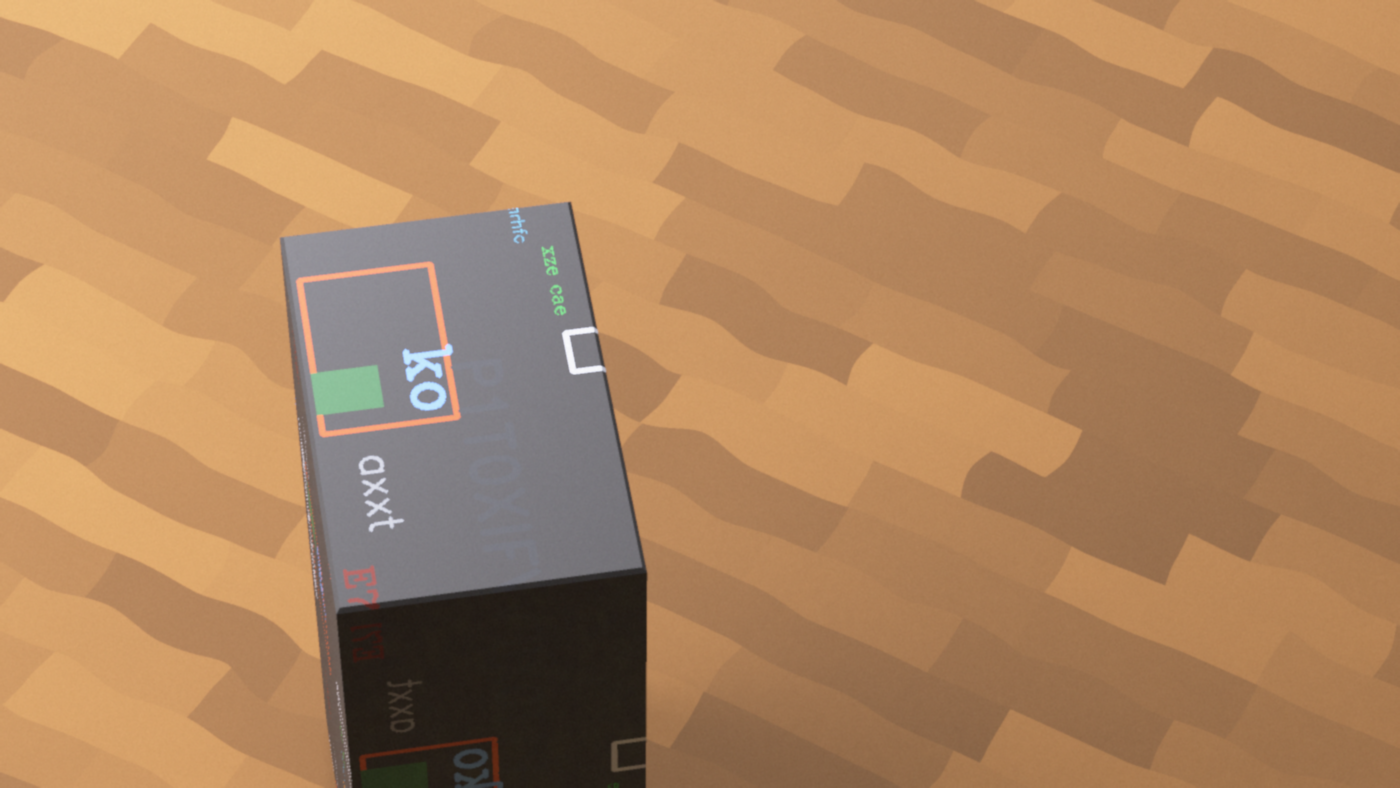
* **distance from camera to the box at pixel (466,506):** 0.809 m
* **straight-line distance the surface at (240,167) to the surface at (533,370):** 0.271 m
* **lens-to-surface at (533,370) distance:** 0.829 m
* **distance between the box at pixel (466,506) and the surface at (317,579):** 0.097 m
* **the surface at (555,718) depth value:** 0.833 m
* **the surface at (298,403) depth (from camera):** 0.868 m
